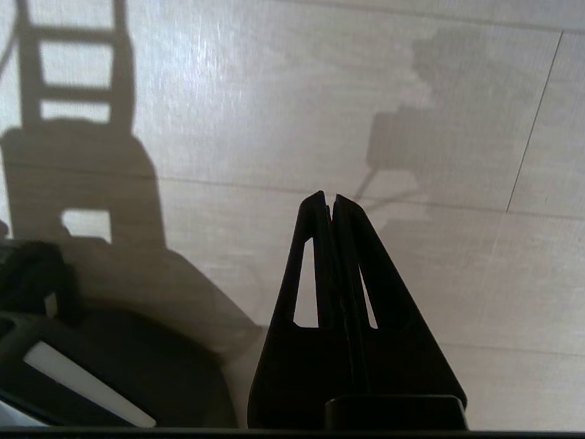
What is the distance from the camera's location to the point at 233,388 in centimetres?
58.2

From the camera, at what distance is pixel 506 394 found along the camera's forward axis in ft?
1.900

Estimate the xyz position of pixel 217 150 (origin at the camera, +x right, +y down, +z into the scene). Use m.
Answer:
(-0.086, -0.079, 0.454)

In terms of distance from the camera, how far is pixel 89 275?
0.518m

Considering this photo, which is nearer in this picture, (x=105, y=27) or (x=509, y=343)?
(x=105, y=27)

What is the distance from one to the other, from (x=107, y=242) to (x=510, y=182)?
19.69 inches

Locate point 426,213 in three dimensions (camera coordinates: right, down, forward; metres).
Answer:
(0.165, -0.007, 0.476)

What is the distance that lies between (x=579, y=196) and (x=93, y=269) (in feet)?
2.019

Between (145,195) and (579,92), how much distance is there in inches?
19.91

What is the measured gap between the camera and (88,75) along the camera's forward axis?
427 millimetres

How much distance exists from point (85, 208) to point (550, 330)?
2.094 ft

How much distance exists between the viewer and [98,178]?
469mm

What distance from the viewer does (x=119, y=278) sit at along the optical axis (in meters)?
0.519

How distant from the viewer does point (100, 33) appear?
411mm

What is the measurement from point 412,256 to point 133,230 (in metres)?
0.353

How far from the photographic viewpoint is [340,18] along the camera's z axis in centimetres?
40.1

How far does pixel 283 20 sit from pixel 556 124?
1.064 ft

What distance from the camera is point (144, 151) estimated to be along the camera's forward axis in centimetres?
45.6

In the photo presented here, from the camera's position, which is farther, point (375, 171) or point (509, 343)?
point (509, 343)

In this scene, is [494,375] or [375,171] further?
[494,375]

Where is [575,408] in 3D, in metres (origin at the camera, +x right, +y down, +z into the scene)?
(0.435, 0.291, 0.587)
